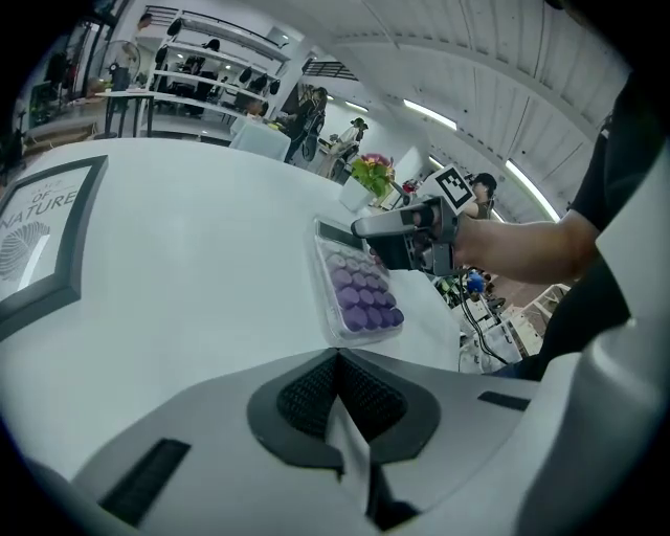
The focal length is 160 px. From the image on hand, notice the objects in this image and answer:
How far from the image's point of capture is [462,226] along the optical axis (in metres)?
0.184

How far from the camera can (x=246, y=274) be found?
132 millimetres

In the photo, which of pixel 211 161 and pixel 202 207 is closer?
pixel 202 207

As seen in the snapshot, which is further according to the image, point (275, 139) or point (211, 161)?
point (275, 139)

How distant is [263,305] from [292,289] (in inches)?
1.38

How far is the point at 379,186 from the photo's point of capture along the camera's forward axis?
0.319m

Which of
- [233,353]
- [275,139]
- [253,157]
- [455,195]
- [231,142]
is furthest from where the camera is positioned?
[275,139]

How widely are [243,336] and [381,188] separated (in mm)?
362

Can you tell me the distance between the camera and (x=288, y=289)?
15.1 cm

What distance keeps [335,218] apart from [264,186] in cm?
14.7

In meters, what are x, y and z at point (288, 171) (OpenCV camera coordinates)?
(-0.113, -0.241, 0.336)

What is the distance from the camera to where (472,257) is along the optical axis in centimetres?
20.5

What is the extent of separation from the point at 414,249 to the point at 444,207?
0.265ft

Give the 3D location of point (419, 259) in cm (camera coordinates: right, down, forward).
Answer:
(13.3, -1.9, 23.4)

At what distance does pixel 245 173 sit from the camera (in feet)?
0.744

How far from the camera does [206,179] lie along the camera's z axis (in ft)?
0.532

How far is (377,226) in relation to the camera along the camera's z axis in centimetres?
19.7

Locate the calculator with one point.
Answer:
(362, 293)
